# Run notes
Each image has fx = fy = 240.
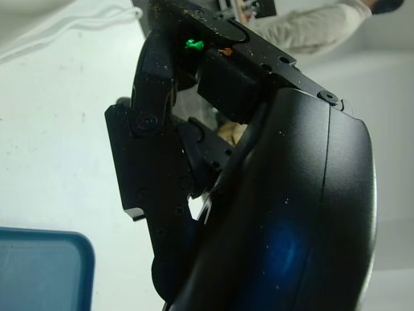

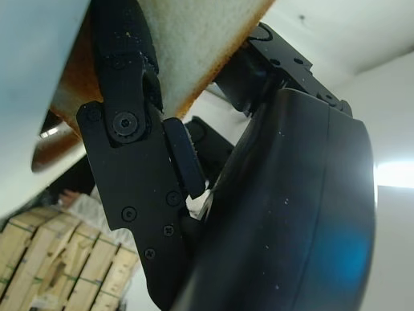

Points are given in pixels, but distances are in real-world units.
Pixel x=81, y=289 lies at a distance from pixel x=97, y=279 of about 0.2 metres.
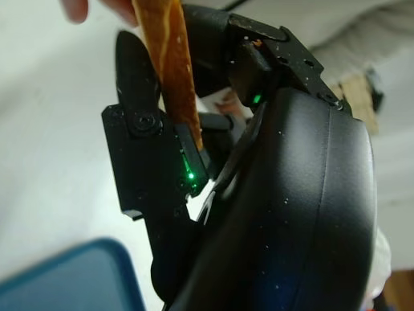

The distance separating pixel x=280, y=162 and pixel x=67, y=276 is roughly 0.2 metres.
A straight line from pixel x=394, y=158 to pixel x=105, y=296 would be 4.8 metres long.
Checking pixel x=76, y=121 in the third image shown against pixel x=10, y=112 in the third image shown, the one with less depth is pixel x=10, y=112 in the third image shown.
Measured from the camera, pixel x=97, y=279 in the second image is 3.6 metres away.
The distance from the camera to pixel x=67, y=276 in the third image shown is 0.2 metres.
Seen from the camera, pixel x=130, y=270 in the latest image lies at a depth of 0.2 metres.
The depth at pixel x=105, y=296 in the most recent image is 0.2 metres.
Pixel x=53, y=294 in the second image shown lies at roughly 3.3 metres from the camera.
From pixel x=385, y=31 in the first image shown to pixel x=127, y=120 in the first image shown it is 3.6 metres.
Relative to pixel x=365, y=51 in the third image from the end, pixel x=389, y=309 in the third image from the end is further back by 0.7 metres.
